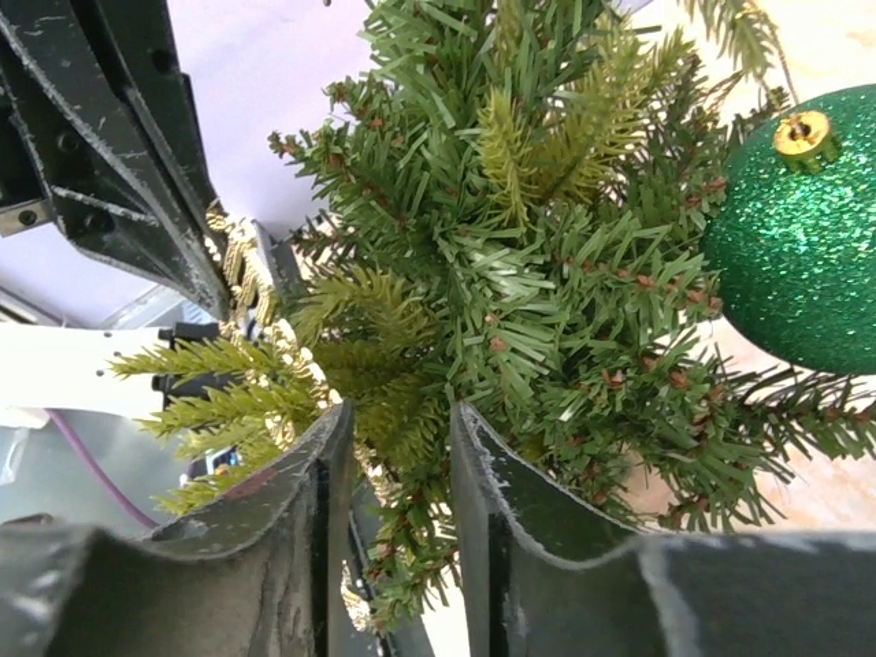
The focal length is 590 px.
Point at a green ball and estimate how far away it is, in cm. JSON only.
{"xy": [856, 233], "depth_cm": 13.3}
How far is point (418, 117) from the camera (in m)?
0.17
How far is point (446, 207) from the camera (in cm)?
18.2
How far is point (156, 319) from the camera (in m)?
0.76
